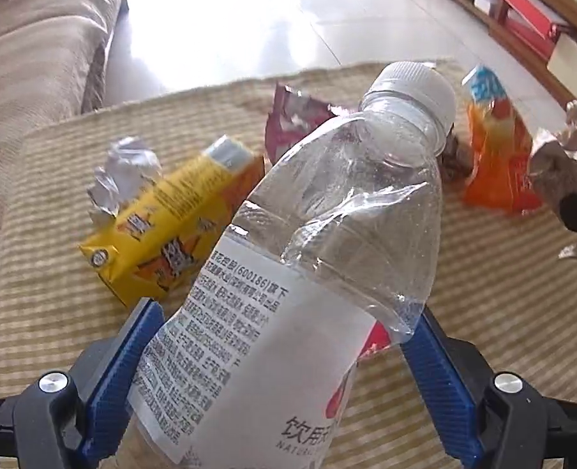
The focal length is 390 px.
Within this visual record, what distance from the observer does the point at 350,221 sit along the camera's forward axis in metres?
0.100

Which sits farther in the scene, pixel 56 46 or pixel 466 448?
pixel 56 46

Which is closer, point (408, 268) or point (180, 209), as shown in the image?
point (408, 268)

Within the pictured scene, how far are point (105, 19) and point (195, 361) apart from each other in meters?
1.099

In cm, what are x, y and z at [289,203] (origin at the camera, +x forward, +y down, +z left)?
(10.4, -0.8, 0.0)

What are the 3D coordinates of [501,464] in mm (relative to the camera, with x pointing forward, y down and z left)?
(54, 42, -38)

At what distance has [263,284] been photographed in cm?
9.1

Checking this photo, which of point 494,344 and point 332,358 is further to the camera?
point 494,344

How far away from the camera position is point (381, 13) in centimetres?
148.2

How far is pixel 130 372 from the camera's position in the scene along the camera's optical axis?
0.093 metres

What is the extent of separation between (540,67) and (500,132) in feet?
4.345

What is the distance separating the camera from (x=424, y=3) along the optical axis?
62.10 inches

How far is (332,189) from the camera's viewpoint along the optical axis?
0.106 m

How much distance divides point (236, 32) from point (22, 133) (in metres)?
1.105

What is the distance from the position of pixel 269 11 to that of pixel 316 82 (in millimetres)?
1300

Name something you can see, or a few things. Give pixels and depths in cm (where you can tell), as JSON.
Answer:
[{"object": "empty clear plastic bottle", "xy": [314, 274]}, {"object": "TV cabinet", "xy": [569, 6], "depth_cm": 93.1}]

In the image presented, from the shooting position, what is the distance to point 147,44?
1.302 meters

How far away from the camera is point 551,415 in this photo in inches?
2.67
